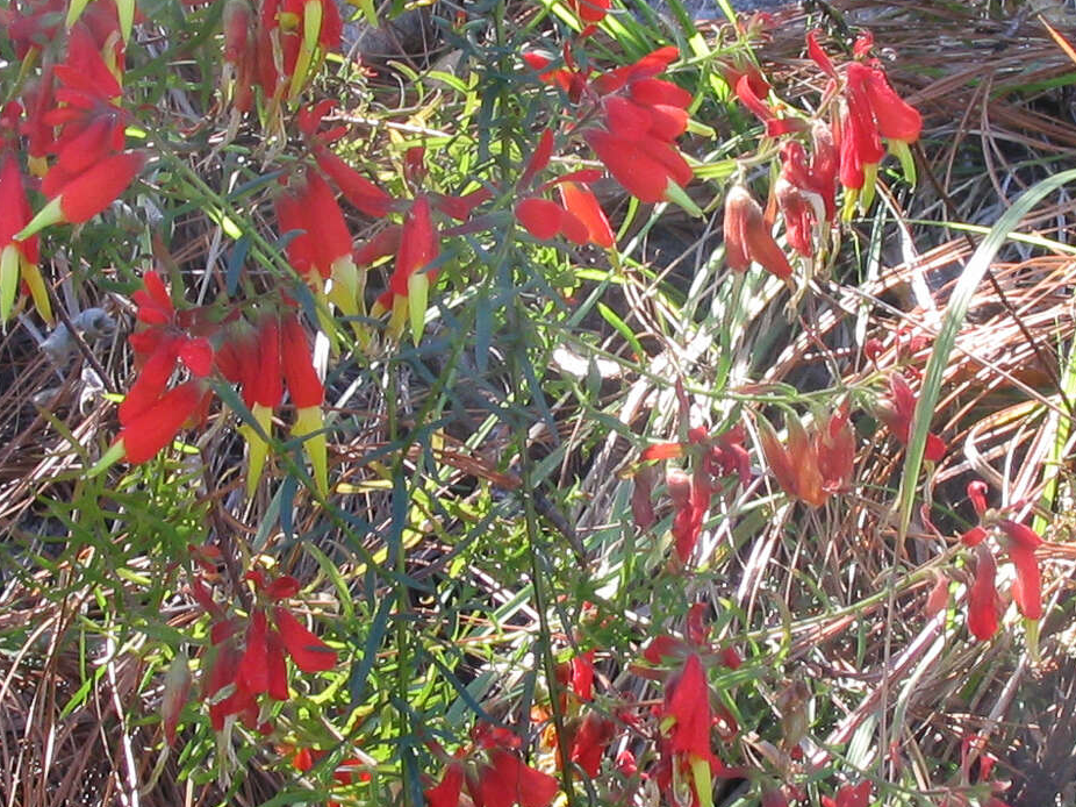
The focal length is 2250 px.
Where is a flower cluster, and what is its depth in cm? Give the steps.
Position in the image: (818, 155)
Endpoints: (741, 271), (876, 62)
Span in the image = √((876 − 741)² + (271 − 62)²) = 249 px
Physical span ≈ 8.2 cm
Distance = focal length × physical span ÷ span in the image = 2250 × 8.2 ÷ 249 = 74.1 cm
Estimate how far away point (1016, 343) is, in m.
0.991
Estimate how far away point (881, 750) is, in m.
0.836
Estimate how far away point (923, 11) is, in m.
1.163
